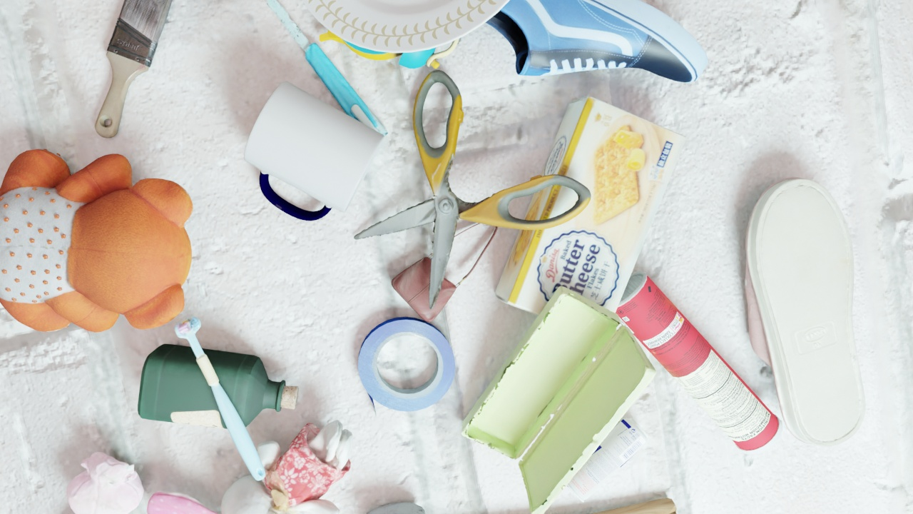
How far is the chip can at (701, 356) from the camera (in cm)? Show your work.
Edge pixels: (625, 288), (766, 443)
True size across the view ≈ 21.1 cm
Size in the image = √((766 − 625)² + (443 − 288)²) = 210 px
Focal length ≈ 650 px
Depth = focal length × true size / size in the image = 650 × 21.1 / 210 = 65.3 cm
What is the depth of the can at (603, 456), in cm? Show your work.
Edge pixels: (637, 428), (573, 494)
True size across the view ≈ 9.3 cm
Size in the image = √((637 − 573)² + (494 − 428)²) = 92 px
Depth = focal length × true size / size in the image = 650 × 9.3 / 92 = 65.7 cm
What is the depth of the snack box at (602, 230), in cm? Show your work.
Edge pixels: (617, 107), (536, 313)
True size across the view ≈ 21.2 cm
Size in the image = √((617 − 536)² + (313 − 107)²) = 221 px
Depth = focal length × true size / size in the image = 650 × 21.2 / 221 = 62.4 cm
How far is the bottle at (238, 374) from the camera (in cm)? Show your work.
Edge pixels: (140, 378), (296, 397)
True size across the view ≈ 14.4 cm
Size in the image = √((296 − 140)² + (397 − 378)²) = 157 px
Depth = focal length × true size / size in the image = 650 × 14.4 / 157 = 59.6 cm
